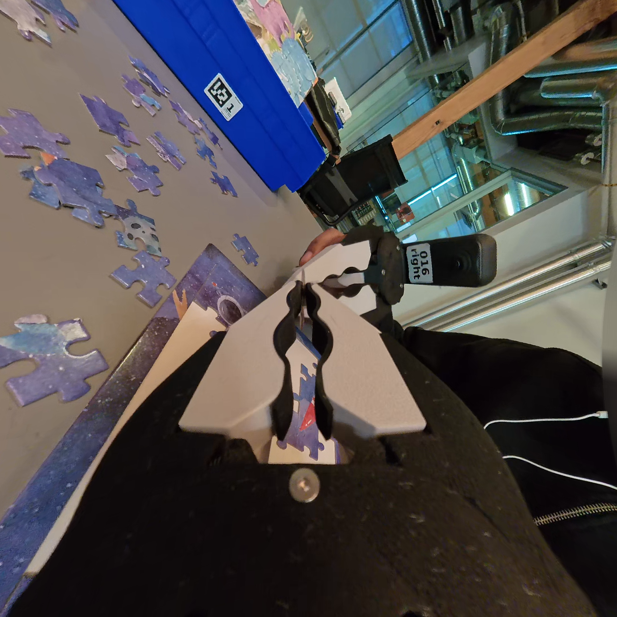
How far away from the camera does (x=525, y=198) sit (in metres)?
3.376

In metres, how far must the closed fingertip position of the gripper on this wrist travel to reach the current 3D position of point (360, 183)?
1.968

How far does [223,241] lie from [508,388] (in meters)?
0.381

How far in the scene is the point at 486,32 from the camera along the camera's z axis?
10.066 feet

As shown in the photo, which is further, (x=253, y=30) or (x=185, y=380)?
(x=253, y=30)

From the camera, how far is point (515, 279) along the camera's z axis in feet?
8.890

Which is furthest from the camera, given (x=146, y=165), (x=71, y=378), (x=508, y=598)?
(x=146, y=165)

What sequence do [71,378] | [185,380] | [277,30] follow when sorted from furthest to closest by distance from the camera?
1. [277,30]
2. [71,378]
3. [185,380]

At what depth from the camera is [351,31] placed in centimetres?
499.0

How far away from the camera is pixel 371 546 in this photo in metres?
0.043

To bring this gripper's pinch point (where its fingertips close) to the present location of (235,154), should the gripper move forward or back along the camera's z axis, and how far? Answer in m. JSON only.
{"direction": "forward", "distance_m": 0.215}

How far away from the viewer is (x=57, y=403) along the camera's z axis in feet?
0.333

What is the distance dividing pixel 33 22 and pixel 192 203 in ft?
0.450

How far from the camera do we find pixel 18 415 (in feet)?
0.301

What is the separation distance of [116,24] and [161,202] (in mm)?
223

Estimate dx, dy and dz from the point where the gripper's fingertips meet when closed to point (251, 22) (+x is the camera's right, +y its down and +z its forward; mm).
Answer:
(-88, -425, 245)

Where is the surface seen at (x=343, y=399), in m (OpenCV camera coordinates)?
(0.010, 0.025, 0.071)

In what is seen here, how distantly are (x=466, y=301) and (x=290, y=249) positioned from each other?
3.068 m

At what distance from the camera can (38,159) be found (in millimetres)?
137

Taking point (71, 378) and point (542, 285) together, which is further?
point (542, 285)

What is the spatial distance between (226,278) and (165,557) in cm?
20.1

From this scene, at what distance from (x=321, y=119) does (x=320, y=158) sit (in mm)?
1201

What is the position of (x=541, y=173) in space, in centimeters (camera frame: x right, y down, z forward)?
(261.5, -152.1, 290.7)

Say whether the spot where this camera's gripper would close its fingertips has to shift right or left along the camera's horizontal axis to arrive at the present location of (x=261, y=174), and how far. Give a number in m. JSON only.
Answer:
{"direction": "left", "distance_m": 0.074}

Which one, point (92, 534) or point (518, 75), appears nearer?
point (92, 534)

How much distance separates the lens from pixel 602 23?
2063 mm

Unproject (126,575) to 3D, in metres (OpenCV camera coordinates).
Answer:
(-0.028, 0.041, 0.040)
